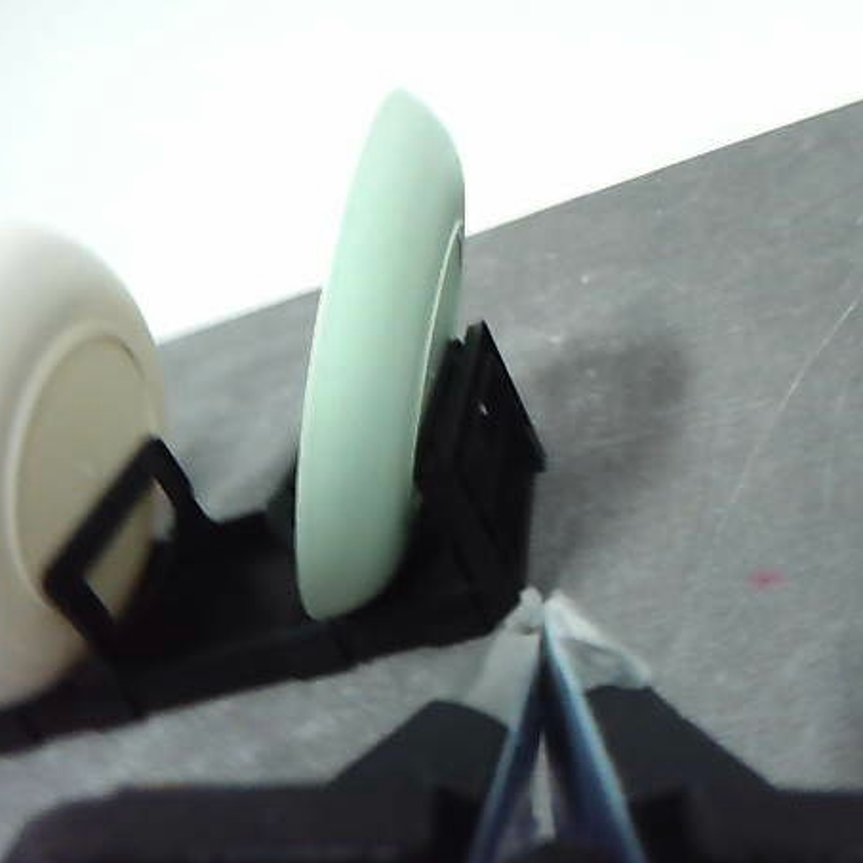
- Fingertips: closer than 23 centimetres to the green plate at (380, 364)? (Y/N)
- Y
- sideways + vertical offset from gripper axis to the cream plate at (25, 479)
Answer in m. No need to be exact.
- left by 0.19 metres, then down by 0.05 metres
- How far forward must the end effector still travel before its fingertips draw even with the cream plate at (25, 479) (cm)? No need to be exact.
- approx. 19 centimetres
